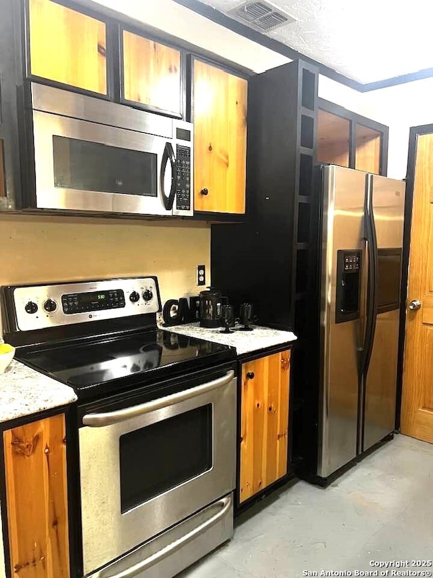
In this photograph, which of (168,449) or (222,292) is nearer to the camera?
(168,449)

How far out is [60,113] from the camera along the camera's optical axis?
5.16 feet

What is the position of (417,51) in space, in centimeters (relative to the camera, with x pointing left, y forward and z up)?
(-125, 276, 147)

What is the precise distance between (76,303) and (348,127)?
198cm

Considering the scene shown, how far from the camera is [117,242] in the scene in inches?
86.4

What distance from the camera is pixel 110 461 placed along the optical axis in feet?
4.90

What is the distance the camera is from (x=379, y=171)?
123 inches

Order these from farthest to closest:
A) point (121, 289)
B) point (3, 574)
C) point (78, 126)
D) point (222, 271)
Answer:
point (222, 271), point (121, 289), point (78, 126), point (3, 574)

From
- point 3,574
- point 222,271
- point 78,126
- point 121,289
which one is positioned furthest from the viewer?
point 222,271

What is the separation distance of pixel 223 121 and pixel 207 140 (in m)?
0.16

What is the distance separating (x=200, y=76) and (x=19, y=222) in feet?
3.49

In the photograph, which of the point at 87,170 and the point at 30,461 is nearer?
the point at 30,461

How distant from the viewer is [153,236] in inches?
92.7

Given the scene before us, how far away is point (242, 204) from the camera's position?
2.38 meters

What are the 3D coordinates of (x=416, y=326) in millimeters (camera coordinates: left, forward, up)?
(-1361, 3021, -258)

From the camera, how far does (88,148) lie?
1678mm

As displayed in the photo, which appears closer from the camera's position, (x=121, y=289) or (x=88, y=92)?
(x=88, y=92)

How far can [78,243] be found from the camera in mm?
2041

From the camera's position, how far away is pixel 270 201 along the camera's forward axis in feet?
7.70

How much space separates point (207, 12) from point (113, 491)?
2325 mm

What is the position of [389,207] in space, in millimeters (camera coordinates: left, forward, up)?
(-1025, 2631, 485)

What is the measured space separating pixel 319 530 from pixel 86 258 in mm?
1678

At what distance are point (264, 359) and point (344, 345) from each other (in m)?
0.56
